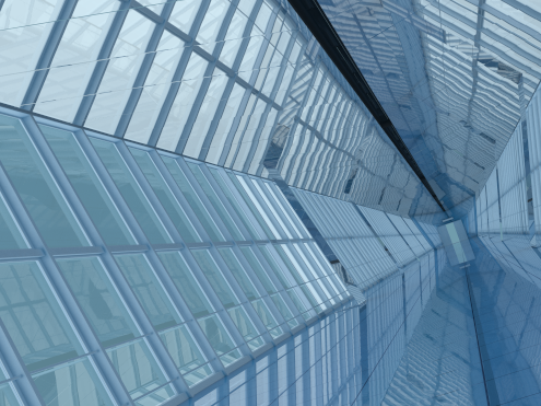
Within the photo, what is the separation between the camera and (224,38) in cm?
1052

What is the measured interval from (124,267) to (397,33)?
19.9m

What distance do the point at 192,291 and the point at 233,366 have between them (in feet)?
49.4

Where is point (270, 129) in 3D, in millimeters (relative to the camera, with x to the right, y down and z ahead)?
(1, -1492, 19036)

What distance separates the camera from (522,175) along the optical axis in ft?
137

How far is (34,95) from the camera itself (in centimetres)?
1262

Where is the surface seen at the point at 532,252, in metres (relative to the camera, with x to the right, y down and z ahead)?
(6.10, 1.06, 22.44)

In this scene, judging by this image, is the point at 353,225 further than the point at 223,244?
Yes

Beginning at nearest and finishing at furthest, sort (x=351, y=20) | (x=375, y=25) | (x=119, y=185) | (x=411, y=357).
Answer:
(x=411, y=357) → (x=351, y=20) → (x=375, y=25) → (x=119, y=185)

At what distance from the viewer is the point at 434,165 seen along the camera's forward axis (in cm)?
3824

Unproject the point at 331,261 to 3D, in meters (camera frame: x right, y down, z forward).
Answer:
(1.65, 1.47, 26.06)

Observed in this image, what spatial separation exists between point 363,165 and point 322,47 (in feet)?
63.3

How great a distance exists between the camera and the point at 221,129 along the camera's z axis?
18185 mm

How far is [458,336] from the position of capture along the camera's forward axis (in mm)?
9690

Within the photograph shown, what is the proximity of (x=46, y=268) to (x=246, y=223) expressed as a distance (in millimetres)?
27440

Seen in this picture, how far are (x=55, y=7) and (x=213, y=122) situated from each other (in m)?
8.68

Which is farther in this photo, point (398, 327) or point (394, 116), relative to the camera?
point (394, 116)

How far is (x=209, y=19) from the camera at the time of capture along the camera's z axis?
953 cm

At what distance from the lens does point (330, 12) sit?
399 inches

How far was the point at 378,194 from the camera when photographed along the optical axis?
50.6 meters

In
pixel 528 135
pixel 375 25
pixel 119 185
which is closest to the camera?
pixel 375 25

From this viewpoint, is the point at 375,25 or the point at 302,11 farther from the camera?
the point at 375,25

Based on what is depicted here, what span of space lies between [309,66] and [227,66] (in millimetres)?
1289
